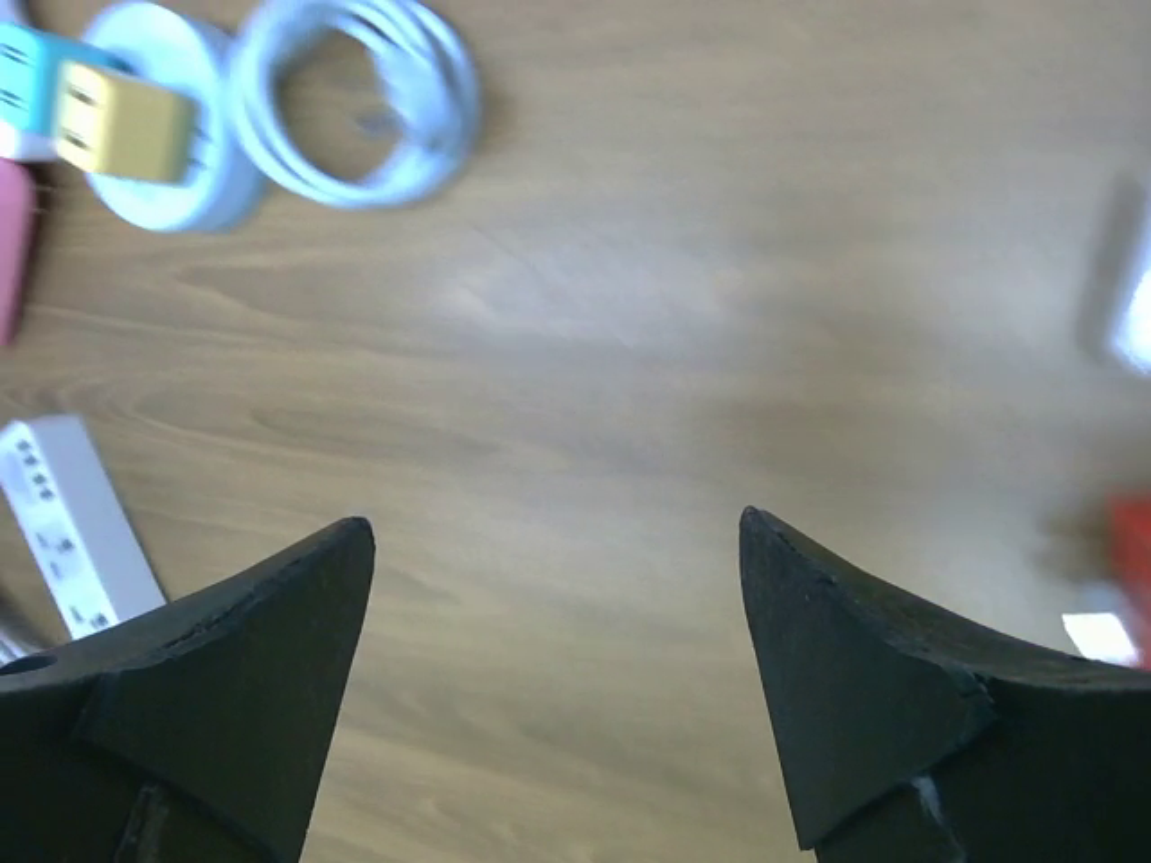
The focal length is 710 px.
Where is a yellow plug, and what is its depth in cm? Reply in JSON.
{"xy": [121, 126], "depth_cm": 28.9}
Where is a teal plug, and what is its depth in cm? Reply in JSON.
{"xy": [33, 54], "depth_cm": 29.0}
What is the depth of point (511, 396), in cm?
32.1
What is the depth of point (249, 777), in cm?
9.4
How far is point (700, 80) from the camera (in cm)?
26.4
